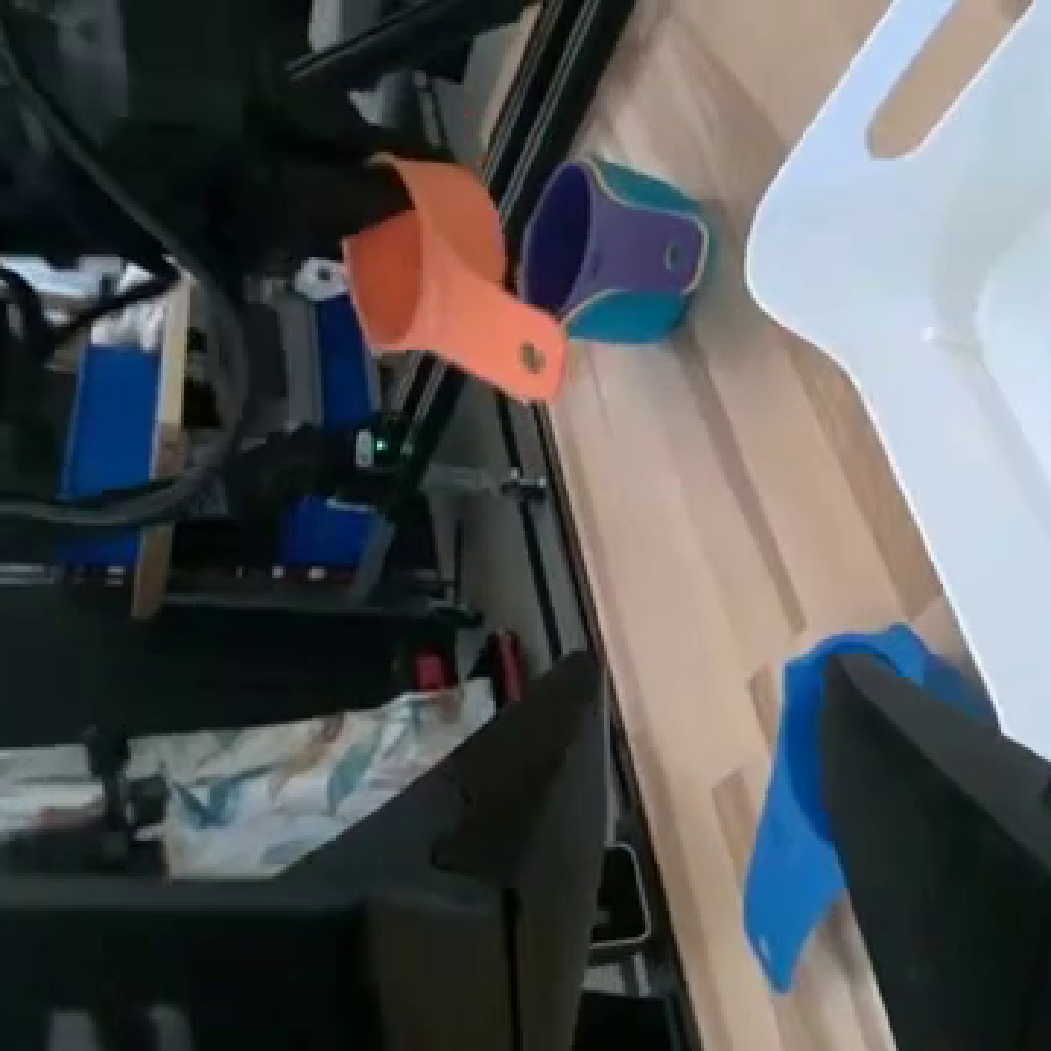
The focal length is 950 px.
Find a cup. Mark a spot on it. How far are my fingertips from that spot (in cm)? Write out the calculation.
Where the fingertips would meet: at (723, 694), depth ≈ 10.9 cm
Cup: at (620, 237), depth ≈ 40.4 cm
Ahead = object depth − fingertip depth = 40.4 − 10.9 = 29.5 cm
Right of the fingertips ≈ -1.5 cm
Down from the fingertips ≈ -14.5 cm
Distance = √(ahead² + right² + down²) = √(29.5² + (-1.5)² + (-14.5)²) = 32.9 cm
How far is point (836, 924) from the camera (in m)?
0.317
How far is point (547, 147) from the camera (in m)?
0.596
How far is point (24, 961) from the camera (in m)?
0.034
